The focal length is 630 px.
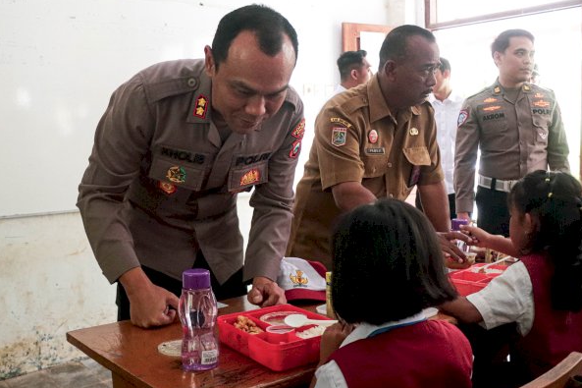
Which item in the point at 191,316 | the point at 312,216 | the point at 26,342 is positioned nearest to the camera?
the point at 191,316

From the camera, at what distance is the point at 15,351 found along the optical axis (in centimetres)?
364

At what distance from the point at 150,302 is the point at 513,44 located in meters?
2.95

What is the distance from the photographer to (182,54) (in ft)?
13.8

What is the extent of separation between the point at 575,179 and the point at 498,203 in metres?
2.08

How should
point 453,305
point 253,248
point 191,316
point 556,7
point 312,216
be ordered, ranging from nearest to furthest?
point 191,316 → point 453,305 → point 253,248 → point 312,216 → point 556,7

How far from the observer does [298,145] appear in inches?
79.3

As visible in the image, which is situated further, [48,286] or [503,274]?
[48,286]

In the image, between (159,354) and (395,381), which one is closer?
(395,381)

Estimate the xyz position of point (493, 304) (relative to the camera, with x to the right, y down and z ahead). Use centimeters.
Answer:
(53, 29, 162)

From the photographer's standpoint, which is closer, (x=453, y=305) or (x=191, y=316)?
(x=191, y=316)

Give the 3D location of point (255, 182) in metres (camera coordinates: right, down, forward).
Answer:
(-0.11, -0.04, 1.93)

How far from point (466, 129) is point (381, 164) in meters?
1.62

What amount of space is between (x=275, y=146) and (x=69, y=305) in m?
2.43

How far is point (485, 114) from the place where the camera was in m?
3.83

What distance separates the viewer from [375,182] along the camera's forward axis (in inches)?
98.9

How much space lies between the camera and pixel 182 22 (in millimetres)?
4222

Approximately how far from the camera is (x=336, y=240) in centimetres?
121

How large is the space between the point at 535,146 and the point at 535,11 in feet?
6.66

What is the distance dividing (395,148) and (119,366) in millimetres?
1526

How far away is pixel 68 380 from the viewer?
3.58 metres

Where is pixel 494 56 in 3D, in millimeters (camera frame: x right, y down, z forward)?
(1264, -855, 3880)

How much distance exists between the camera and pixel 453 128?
4931 millimetres
